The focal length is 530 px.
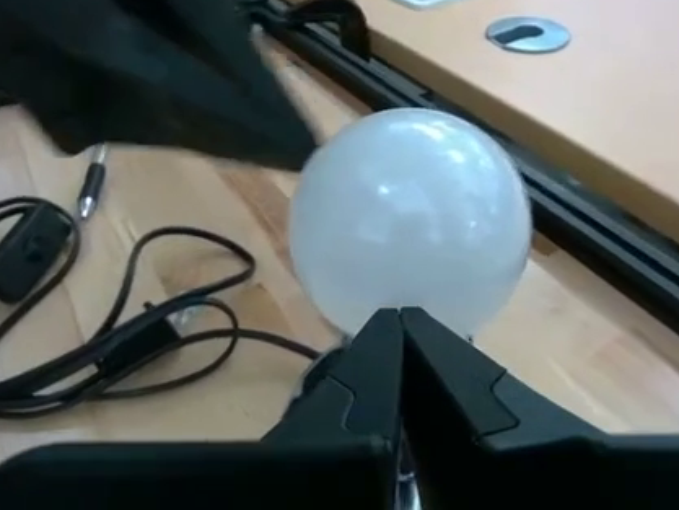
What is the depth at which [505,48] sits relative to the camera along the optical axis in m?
0.453

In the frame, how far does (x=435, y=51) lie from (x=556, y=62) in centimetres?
10.2

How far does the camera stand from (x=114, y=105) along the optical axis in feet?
0.435

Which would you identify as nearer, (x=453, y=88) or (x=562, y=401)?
(x=562, y=401)

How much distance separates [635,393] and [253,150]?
201 millimetres

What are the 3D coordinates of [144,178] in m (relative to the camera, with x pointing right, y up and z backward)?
(-0.135, 0.053, -0.372)

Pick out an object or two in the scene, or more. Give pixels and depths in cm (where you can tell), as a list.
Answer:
- globe (411, 217): 11.8 cm
- glass (404, 295)

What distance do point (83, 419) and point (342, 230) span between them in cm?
18.6

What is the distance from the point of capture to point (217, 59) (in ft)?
0.422

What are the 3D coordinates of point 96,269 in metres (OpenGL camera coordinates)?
(-0.140, -0.008, -0.312)

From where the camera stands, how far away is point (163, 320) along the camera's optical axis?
0.911ft

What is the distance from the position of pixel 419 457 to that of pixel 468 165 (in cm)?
6.8

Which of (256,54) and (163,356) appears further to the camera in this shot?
(163,356)

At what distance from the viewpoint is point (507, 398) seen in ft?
0.224

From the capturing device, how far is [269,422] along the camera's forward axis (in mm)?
236

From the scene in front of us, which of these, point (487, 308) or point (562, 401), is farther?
point (562, 401)

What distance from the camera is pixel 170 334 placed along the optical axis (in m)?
0.270

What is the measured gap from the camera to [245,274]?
296 mm
